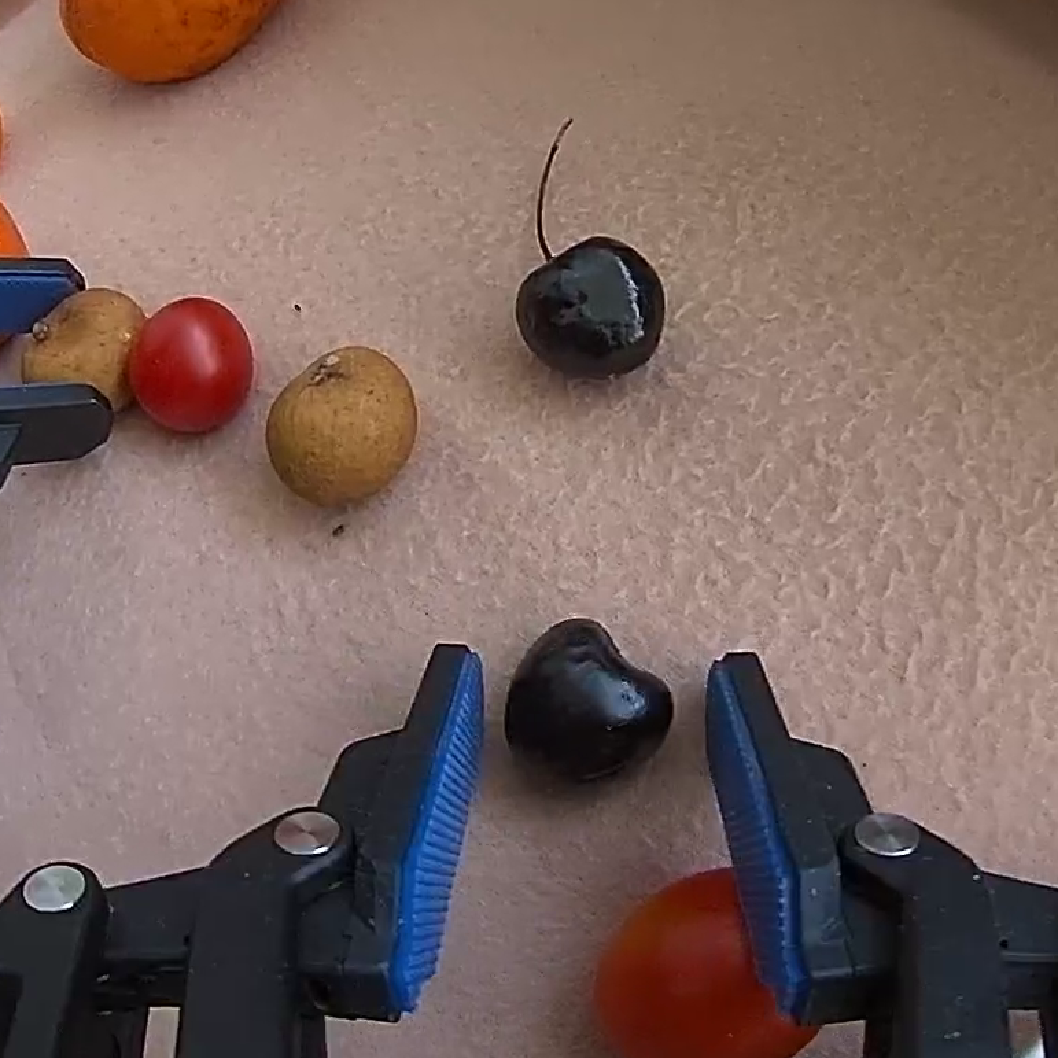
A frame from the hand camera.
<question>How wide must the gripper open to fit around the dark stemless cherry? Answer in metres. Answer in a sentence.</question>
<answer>Measured across, the dark stemless cherry comes to 0.022 m.</answer>
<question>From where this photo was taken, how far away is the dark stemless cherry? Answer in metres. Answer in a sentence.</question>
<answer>From the viewpoint of this photo, the dark stemless cherry is 0.113 m away.</answer>
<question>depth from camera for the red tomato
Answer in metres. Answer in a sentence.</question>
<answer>In this image, the depth of the red tomato is roughly 0.089 m.</answer>
